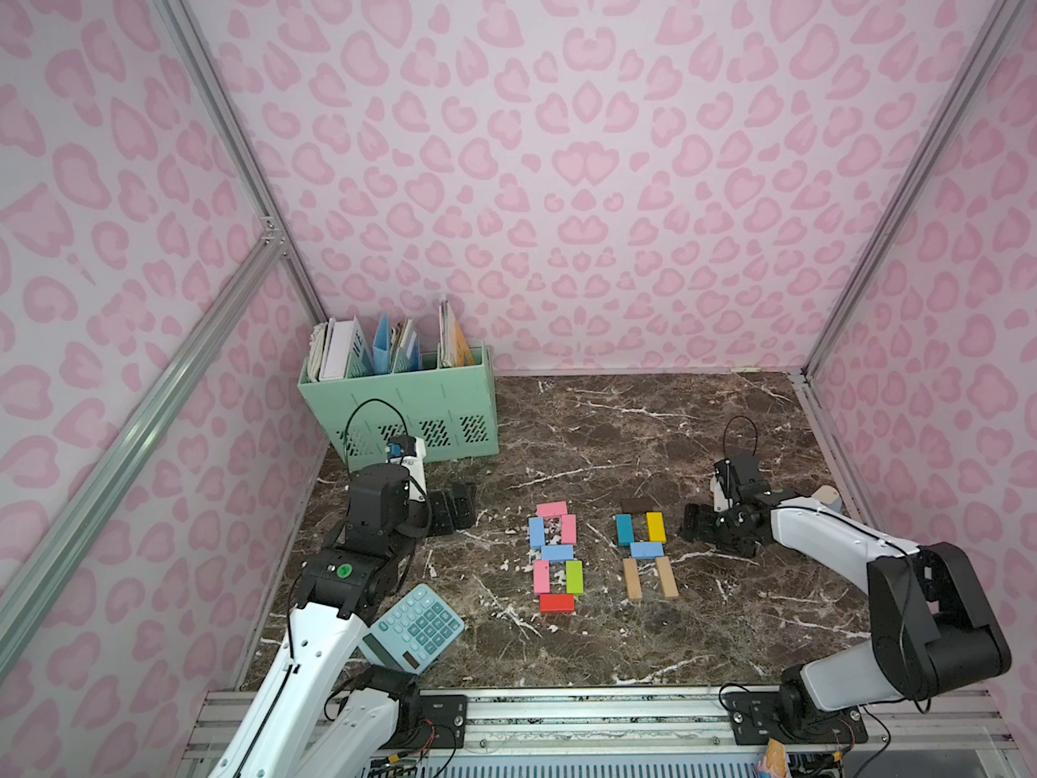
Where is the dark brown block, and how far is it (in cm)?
(630, 504), 99.5 cm
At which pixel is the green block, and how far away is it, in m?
(574, 570), 0.901 m
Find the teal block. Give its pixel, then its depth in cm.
(624, 521), 96.6 cm
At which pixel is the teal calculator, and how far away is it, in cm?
(423, 613), 84.4 cm
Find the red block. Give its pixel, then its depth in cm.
(553, 602), 86.9 cm
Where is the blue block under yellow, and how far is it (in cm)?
(643, 550), 92.4 cm
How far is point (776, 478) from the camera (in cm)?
103.6
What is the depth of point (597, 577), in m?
0.902
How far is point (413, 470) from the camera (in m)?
0.666
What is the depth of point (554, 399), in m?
1.187
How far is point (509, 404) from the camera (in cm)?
118.0
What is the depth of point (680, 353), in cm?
124.2
